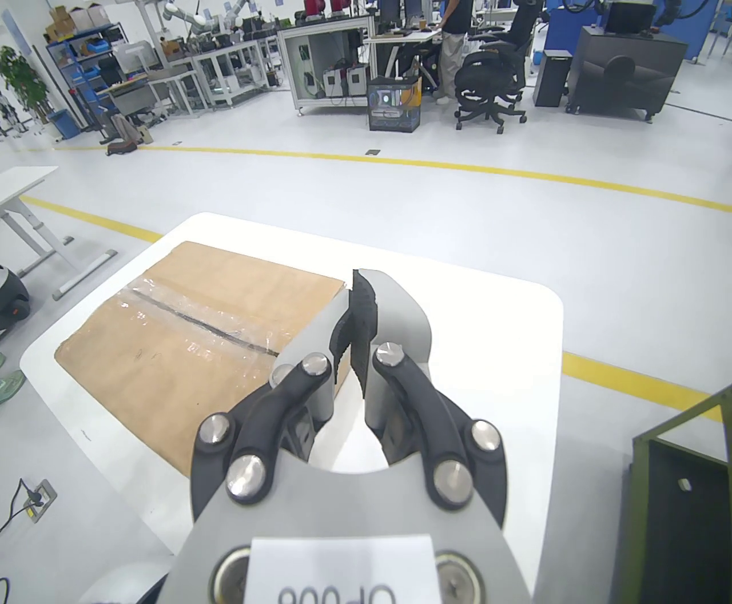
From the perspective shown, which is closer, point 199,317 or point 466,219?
point 199,317

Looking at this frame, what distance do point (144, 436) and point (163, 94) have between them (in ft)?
19.591

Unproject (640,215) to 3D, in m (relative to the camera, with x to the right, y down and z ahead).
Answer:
(1.681, -0.455, 1.473)

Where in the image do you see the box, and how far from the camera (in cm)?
(190, 344), 30.6 cm

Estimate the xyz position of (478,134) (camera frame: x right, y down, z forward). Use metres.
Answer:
(1.121, -1.431, 2.411)

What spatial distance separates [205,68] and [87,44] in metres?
1.928

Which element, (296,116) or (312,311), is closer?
(312,311)

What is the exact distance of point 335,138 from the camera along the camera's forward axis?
2.770 m

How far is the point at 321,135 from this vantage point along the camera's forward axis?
112.69 inches

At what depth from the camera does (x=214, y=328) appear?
0.317 meters

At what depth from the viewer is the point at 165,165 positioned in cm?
289.9

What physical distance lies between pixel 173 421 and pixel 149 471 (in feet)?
0.723

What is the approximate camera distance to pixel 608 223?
1462 millimetres

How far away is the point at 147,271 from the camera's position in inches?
15.98

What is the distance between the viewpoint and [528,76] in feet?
10.214

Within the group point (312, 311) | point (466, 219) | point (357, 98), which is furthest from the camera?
point (357, 98)

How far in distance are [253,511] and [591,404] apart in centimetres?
124.3

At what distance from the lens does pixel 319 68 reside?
309.4 centimetres
